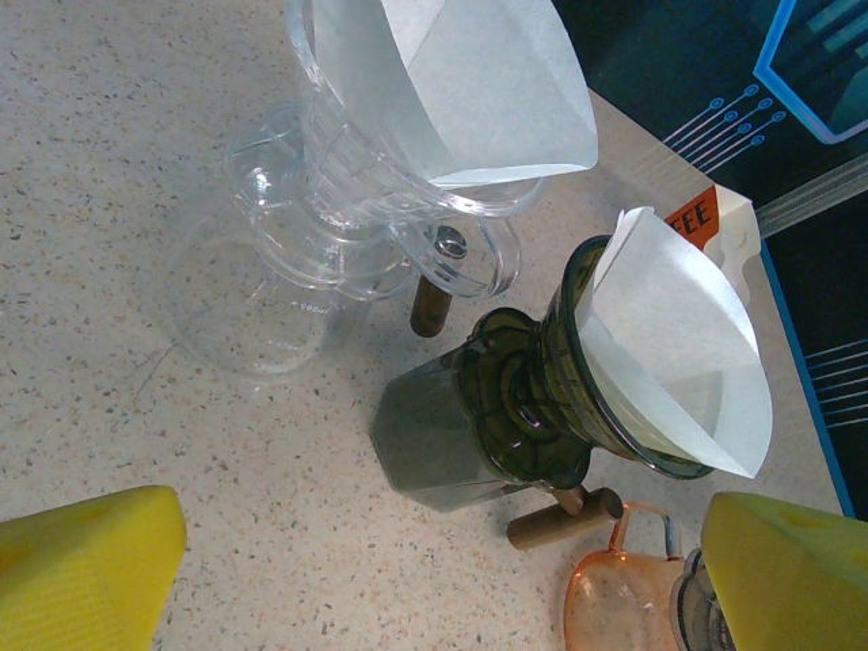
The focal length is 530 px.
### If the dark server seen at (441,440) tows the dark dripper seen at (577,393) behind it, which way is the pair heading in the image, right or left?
left

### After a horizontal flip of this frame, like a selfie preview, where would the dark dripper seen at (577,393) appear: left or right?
left

